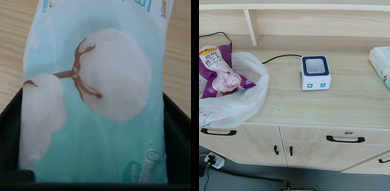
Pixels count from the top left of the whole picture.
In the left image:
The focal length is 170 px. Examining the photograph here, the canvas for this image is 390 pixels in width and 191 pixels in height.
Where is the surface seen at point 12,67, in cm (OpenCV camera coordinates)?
(-9.0, -3.0, 18.1)

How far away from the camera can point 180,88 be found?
0.604 ft

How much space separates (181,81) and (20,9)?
0.200 meters

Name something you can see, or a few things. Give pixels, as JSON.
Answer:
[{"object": "pack", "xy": [119, 138]}]

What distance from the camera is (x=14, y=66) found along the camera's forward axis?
0.594ft

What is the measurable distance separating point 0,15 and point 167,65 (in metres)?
0.202

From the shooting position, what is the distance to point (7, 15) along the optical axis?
0.660 ft

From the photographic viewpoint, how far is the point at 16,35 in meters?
0.193

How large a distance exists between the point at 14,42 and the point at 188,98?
7.63 inches

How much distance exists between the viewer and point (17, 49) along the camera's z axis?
0.617 ft

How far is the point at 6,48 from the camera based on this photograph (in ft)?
0.615

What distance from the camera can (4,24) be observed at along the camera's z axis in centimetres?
19.7

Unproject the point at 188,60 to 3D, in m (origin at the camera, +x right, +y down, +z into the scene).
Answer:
(0.097, -0.037, 0.194)

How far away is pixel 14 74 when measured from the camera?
0.585 feet

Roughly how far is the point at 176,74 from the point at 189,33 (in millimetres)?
54
